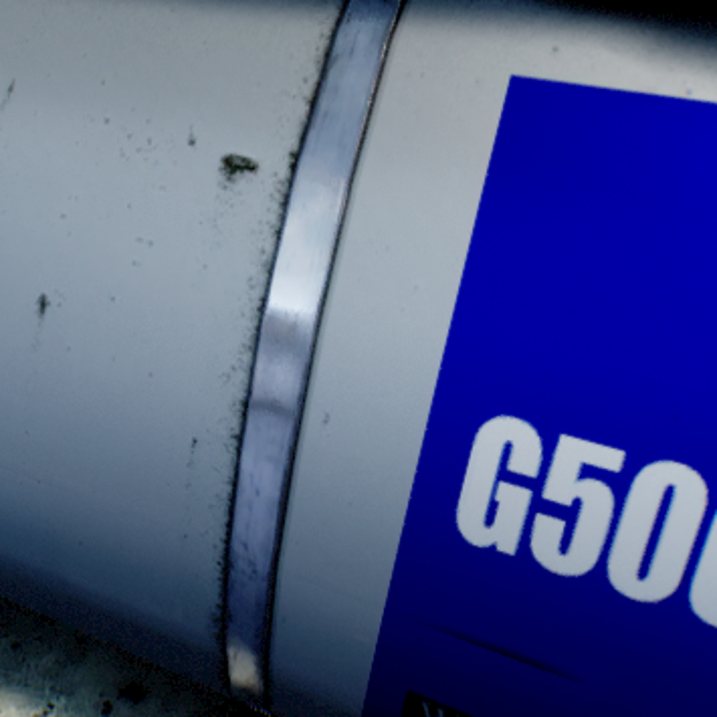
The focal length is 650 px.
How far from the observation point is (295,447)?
1470 mm

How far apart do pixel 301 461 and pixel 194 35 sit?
3.35 feet

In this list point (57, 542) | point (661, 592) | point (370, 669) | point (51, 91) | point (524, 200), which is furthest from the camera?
point (57, 542)

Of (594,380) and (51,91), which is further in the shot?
(51,91)

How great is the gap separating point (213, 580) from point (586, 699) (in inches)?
34.7

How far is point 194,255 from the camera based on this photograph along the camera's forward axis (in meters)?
1.42

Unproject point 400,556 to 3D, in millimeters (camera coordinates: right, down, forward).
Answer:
(86, 426, 1496)

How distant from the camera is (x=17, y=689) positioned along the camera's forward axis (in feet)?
8.22

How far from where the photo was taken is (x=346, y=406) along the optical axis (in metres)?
1.42

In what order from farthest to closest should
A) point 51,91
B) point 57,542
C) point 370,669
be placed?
point 57,542 > point 370,669 > point 51,91

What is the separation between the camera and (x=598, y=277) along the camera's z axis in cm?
127

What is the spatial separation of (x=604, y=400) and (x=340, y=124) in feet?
2.54

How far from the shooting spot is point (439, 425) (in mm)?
1380

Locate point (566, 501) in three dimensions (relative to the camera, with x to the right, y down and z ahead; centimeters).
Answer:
(40, 27, 136)

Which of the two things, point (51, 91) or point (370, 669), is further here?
point (370, 669)

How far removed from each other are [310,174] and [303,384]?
0.46 m

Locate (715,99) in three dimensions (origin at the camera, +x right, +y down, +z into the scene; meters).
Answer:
(0.68, -0.50, 1.25)

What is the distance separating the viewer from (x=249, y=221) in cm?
139

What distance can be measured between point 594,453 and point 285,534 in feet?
2.31

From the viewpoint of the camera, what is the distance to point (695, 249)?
48.7 inches

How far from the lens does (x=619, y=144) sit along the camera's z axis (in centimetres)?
127

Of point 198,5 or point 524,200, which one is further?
point 198,5

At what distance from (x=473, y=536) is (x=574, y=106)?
91 centimetres
